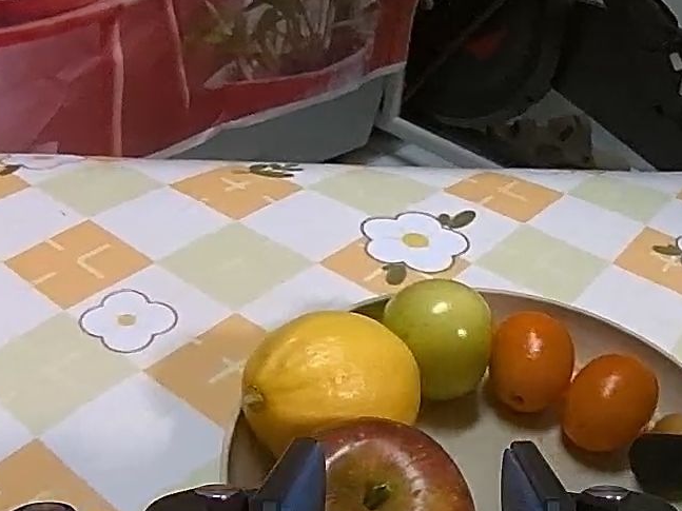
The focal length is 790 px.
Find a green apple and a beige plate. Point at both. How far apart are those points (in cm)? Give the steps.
Green apple: at (439, 317), depth ≈ 29.5 cm
Beige plate: at (474, 427), depth ≈ 30.7 cm
Offset in the image plane ≈ 4.7 cm
Depth offset = 30.7 - 29.5 = 1.2 cm
Distance = √(offset in the image plane² + depth offset²) = √(4.7² + 1.2²) = 4.9 cm
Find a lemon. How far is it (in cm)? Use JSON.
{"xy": [322, 370], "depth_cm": 24.7}
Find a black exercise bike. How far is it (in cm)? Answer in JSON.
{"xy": [504, 27], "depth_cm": 134.0}
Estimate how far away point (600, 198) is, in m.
0.486
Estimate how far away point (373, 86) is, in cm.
134.6
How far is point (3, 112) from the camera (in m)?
0.786
